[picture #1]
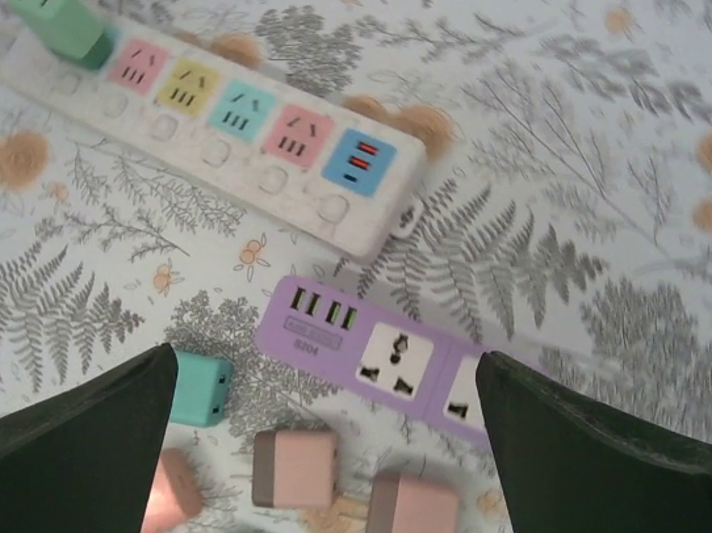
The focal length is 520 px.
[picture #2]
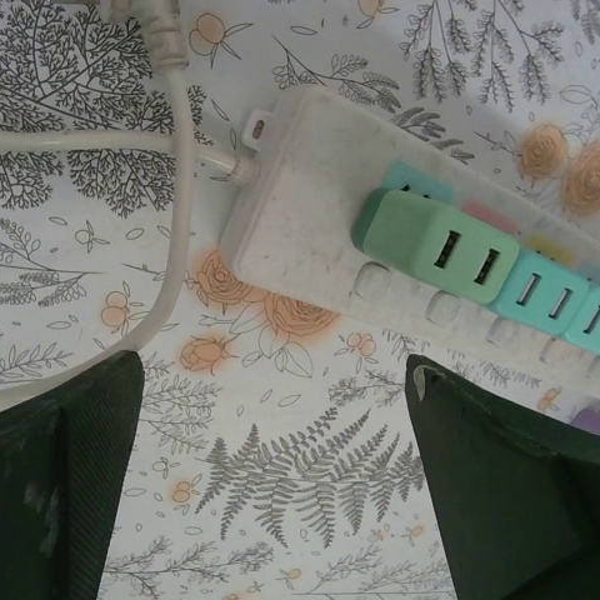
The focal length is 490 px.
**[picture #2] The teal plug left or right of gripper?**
Right.

